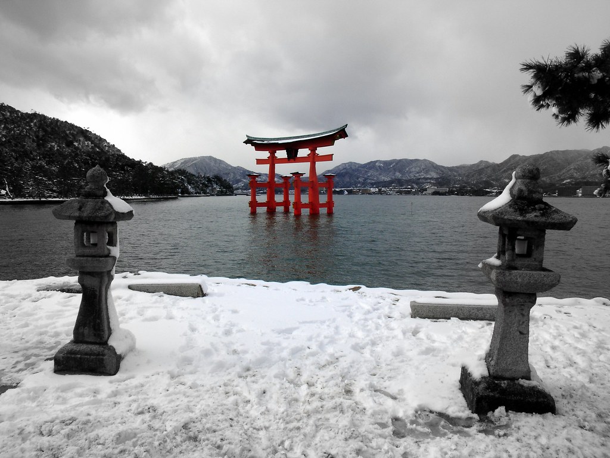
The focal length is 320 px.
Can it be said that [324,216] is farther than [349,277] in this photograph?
Yes

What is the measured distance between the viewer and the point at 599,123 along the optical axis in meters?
4.10

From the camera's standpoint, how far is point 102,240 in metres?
3.07

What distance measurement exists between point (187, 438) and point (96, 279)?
1.76m

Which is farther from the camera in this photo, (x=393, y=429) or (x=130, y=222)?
(x=130, y=222)

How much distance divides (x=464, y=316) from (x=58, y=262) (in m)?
14.9

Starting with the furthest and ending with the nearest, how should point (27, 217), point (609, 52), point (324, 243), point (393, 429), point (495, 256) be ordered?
point (27, 217), point (324, 243), point (609, 52), point (495, 256), point (393, 429)

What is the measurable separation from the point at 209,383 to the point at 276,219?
2958 centimetres

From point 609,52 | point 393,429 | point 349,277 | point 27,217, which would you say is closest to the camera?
point 393,429

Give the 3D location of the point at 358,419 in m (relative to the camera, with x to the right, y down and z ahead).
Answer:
(0.41, 1.47, 2.45)

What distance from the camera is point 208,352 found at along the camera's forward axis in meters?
3.46

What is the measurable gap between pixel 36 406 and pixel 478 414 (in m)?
3.46

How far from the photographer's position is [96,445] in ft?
6.91

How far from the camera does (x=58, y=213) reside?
9.91ft

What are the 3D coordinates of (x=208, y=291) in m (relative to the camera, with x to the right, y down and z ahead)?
(-1.74, 1.13, 5.76)

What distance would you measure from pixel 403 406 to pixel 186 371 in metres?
2.01

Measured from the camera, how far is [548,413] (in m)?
2.49

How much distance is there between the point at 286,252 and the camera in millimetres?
16297

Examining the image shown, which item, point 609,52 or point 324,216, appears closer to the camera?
point 609,52

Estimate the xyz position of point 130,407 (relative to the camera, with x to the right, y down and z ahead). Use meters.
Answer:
(-1.37, 1.40, 2.49)

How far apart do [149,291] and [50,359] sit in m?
2.33

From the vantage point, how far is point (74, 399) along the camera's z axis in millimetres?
2574

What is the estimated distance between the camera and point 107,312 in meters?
3.11
